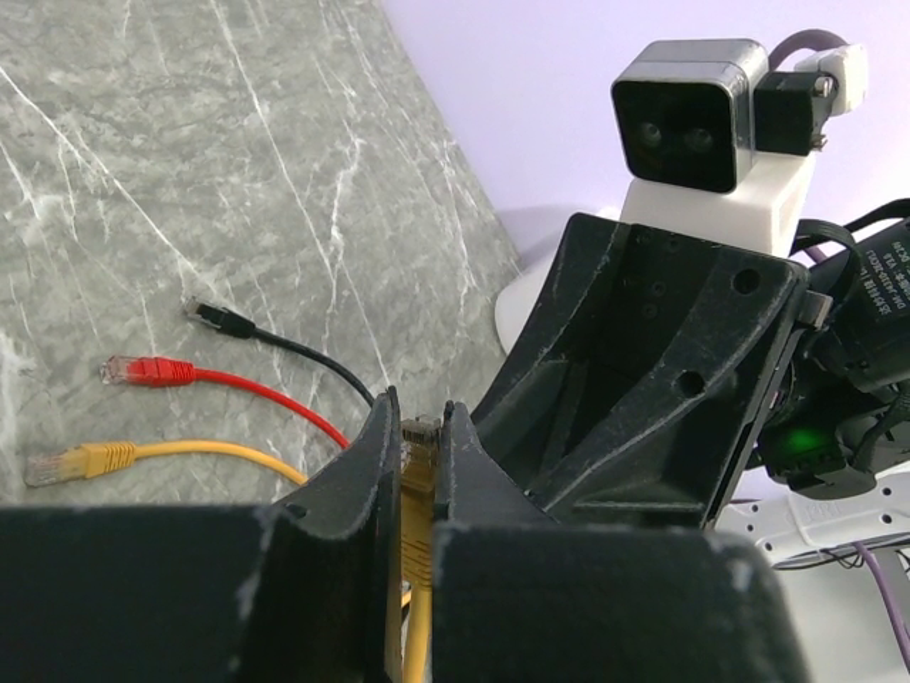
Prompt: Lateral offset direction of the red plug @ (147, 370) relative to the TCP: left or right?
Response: left

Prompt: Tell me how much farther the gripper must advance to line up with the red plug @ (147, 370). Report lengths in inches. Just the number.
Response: 3.3

